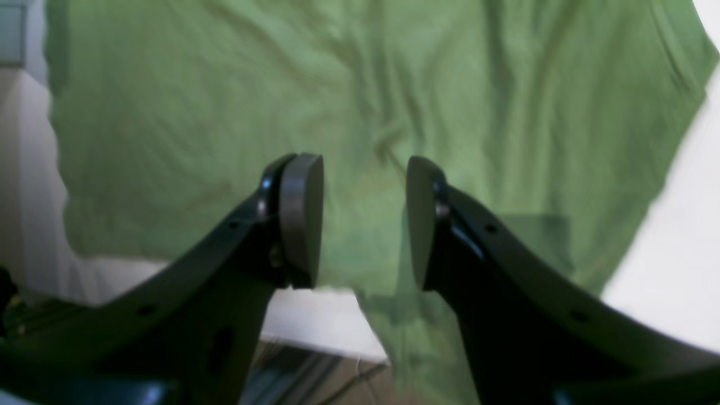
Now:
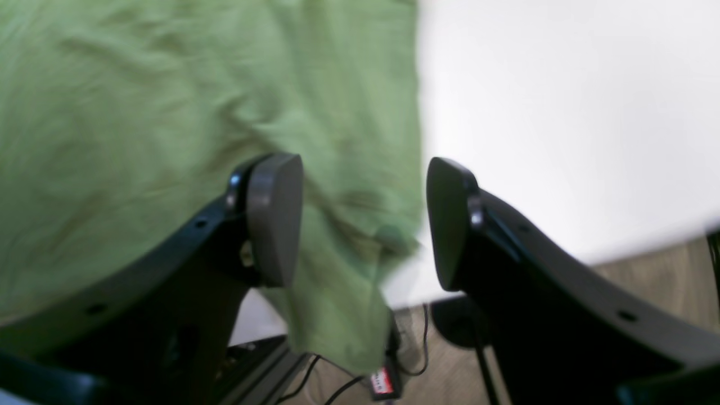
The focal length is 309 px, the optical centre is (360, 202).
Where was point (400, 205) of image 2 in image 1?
hidden
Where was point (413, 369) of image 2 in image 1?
hidden
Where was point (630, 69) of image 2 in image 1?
out of view
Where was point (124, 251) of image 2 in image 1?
hidden
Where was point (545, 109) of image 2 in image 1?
out of view
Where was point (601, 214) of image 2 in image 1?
out of view
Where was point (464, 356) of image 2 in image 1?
hidden
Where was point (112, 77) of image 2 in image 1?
[263, 65]
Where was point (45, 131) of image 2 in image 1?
[184, 101]
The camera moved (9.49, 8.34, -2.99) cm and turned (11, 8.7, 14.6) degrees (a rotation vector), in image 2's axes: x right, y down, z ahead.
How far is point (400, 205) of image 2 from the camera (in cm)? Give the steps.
Same point in image 1: hidden, so can't triangulate
Estimated depth ≈ 23.2 cm
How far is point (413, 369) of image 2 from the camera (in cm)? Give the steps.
Same point in image 1: hidden, so can't triangulate
Estimated depth ≈ 95.2 cm
